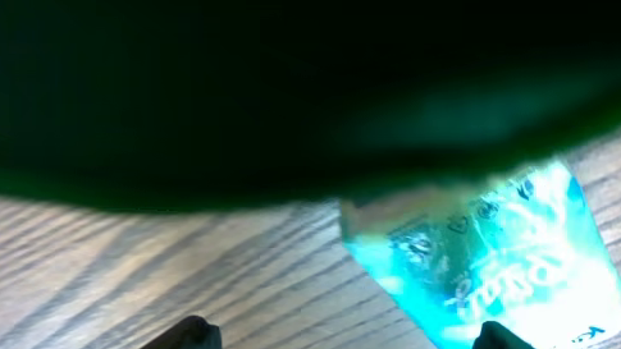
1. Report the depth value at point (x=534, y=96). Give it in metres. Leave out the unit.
0.100
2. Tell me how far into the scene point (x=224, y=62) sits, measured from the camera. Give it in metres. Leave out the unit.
0.099
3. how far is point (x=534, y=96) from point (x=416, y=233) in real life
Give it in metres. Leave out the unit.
0.048
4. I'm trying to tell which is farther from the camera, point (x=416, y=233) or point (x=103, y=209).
point (x=103, y=209)
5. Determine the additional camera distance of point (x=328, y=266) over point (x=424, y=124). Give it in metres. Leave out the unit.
0.024
